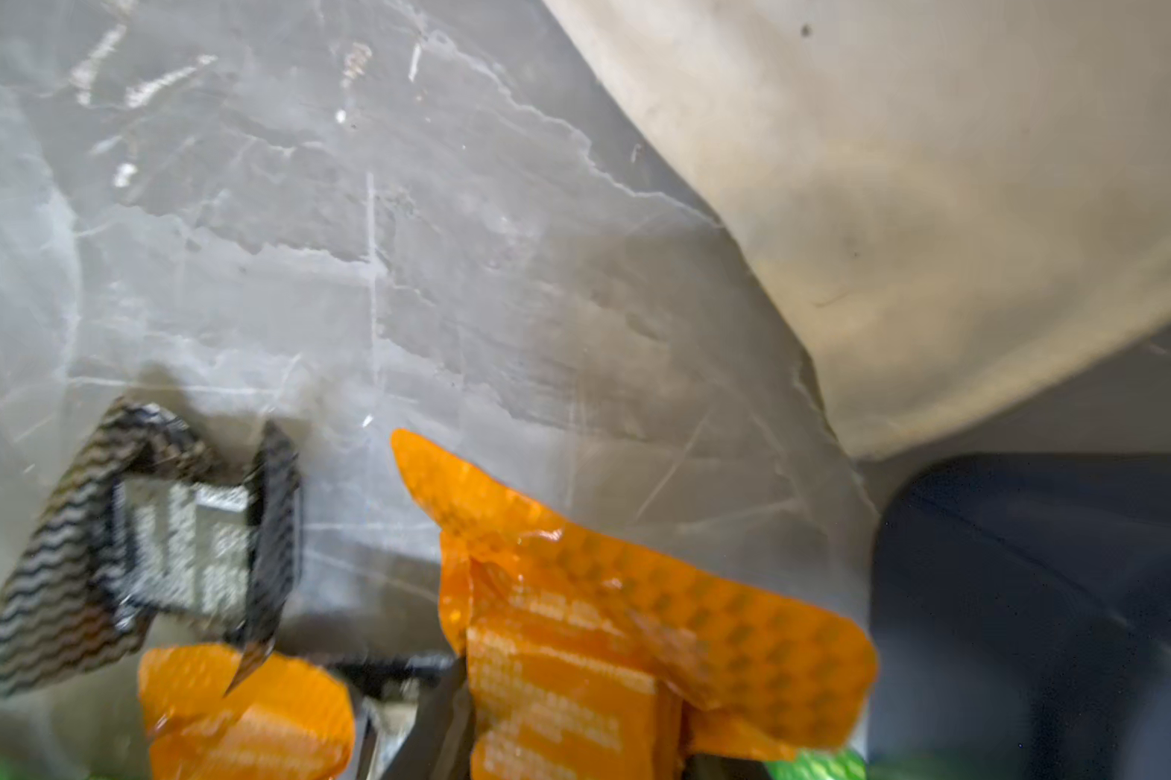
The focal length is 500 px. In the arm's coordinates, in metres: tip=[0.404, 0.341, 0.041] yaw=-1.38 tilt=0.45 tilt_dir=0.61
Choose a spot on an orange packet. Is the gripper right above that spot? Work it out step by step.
Orange packet: pixel (610, 647)
Going straight down, the gripper lands at: (565, 684)
Gap right in the picture ≈ 0.011 m
Gap up in the picture ≈ 0.023 m
Picture right, in the arm's axes = (cos(yaw), sin(yaw)) = (cos(-1.38), sin(-1.38)) = (0.190, -0.982)
Picture up, in the arm's axes = (-sin(yaw), cos(yaw)) = (0.982, 0.190)
Move = gap right × picture right + gap up × picture up = 0.011 × (0.190, -0.982) + 0.023 × (0.982, 0.190) = (0.025, -0.006) m
Goal = tip + move = (0.404, 0.341) + (0.025, -0.006) = (0.429, 0.335) m
Distance to move = √(0.025² + (-0.006)²) = 0.026 m
Lined up (within 0.02 m)? 0.026 ≥ 0.02, so no
